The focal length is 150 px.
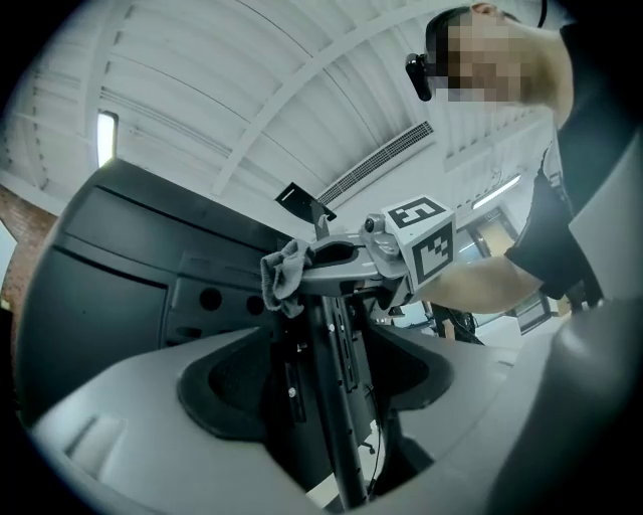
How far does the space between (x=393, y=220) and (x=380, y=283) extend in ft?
0.235

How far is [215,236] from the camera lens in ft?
0.982

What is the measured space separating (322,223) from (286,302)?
0.384 metres

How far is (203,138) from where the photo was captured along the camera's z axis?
0.962m

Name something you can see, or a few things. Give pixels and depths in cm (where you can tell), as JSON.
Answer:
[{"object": "cloth", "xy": [281, 271], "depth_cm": 14.5}, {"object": "pole", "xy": [338, 422]}]

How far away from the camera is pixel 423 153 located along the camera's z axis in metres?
1.157

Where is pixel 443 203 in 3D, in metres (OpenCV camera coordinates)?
(2.402, -0.996, 2.414)

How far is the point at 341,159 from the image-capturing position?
4.864 ft

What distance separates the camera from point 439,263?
13.8cm

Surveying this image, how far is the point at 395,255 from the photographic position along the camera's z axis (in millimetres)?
149

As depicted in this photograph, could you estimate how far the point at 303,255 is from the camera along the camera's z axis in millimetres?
149

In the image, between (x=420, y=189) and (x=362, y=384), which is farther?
(x=420, y=189)

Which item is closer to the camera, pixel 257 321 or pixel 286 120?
pixel 257 321

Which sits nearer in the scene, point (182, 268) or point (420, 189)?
point (182, 268)

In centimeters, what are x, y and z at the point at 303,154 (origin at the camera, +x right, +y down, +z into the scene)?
(-17.0, -101.6, 137.1)

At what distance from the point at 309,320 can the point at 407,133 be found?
166.0 centimetres

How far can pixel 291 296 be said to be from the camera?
0.492ft

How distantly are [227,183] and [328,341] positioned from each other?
6.095 feet
